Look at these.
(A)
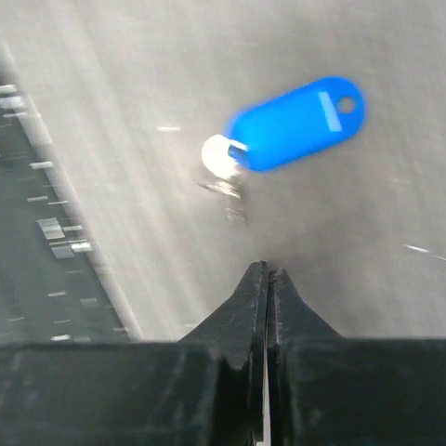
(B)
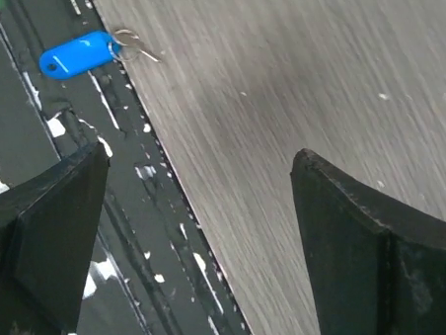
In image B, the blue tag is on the left.
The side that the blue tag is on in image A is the right.
